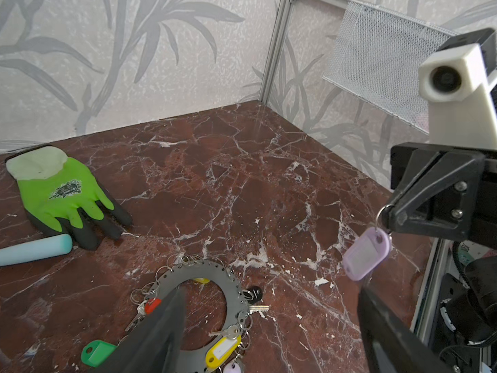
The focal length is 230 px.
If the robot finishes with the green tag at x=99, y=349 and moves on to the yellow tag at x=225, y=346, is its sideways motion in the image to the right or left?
right
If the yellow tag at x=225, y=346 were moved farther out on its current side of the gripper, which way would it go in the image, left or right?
left
